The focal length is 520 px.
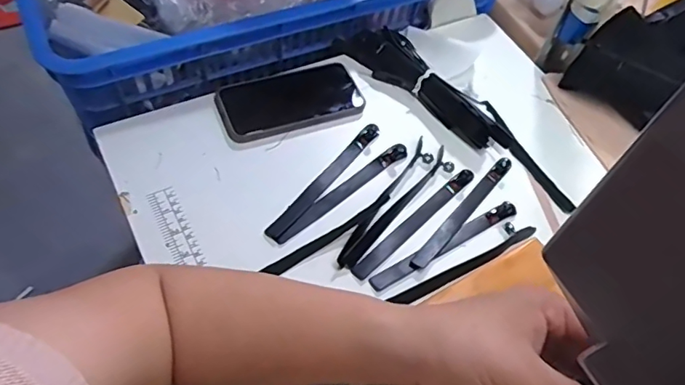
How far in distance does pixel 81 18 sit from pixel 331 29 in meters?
0.273

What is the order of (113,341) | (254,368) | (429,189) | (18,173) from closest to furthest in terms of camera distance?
(113,341)
(254,368)
(429,189)
(18,173)

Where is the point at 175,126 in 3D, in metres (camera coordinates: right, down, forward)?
(-0.175, -0.069, 0.548)

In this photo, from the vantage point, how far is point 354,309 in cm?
31.0

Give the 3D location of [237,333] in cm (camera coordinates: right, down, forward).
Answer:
(-6.7, 9.0, 33.2)

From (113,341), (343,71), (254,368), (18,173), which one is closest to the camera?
(113,341)

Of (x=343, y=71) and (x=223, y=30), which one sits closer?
(x=223, y=30)

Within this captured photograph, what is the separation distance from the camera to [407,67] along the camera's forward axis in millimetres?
604

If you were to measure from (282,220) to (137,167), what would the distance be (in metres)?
0.152

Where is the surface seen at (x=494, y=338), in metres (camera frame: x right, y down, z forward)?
(0.078, 0.075, 0.267)

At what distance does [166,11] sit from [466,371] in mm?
488

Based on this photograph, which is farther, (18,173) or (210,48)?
(18,173)

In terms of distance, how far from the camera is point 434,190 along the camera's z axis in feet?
1.805

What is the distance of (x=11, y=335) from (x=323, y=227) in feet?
0.953

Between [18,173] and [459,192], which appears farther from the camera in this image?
[18,173]

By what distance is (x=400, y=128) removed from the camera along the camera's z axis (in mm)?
585

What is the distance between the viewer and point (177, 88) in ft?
1.993

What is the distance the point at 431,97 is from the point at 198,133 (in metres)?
0.265

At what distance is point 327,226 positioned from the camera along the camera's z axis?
1.680 feet

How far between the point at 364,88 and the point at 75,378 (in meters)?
0.432

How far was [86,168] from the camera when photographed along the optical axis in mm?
1298

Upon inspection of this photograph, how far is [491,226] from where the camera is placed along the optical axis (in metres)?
0.540

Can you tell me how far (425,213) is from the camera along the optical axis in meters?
0.536
